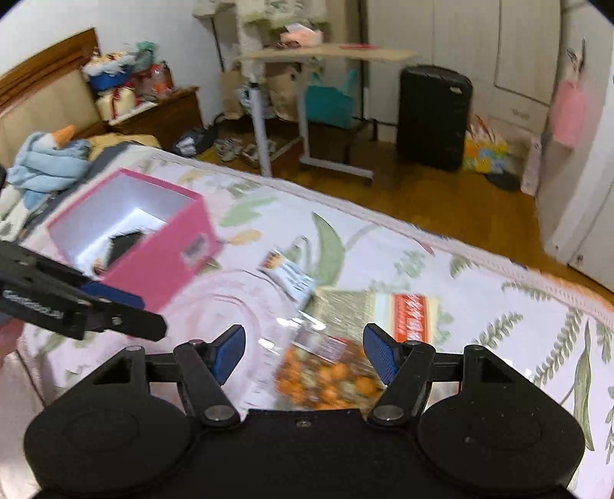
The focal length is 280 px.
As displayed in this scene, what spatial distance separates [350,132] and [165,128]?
0.915 metres

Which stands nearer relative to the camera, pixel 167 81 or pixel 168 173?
pixel 168 173

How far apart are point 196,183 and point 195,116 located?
0.898 metres

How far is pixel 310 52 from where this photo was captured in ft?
2.371

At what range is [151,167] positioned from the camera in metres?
0.723

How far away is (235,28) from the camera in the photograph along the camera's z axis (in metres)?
1.396

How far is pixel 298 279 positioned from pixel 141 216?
15.93 inches

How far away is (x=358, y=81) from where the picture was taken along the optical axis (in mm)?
1296

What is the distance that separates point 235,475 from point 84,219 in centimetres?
60.2

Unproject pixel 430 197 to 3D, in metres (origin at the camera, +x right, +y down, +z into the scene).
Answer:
(0.598, -0.324, 1.222)

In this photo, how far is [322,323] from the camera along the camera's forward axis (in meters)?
0.300

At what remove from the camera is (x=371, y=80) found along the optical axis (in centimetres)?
130.0

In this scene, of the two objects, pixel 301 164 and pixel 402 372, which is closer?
pixel 402 372

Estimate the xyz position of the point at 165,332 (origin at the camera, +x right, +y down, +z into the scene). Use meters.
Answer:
(-0.092, 0.044, 0.173)

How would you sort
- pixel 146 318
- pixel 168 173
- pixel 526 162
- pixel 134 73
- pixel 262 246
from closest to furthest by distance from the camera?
pixel 146 318 < pixel 262 246 < pixel 168 173 < pixel 134 73 < pixel 526 162

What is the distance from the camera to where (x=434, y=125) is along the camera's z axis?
1.194 metres

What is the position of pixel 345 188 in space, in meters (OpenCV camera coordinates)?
(0.200, -0.364, 1.289)

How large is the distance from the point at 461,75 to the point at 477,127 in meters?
0.326

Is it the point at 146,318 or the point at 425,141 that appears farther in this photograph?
the point at 425,141

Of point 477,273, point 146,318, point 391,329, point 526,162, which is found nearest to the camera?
point 146,318

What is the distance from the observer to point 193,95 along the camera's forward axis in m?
1.163

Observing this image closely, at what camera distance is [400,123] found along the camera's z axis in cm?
129.1

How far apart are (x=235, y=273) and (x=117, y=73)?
4.168ft
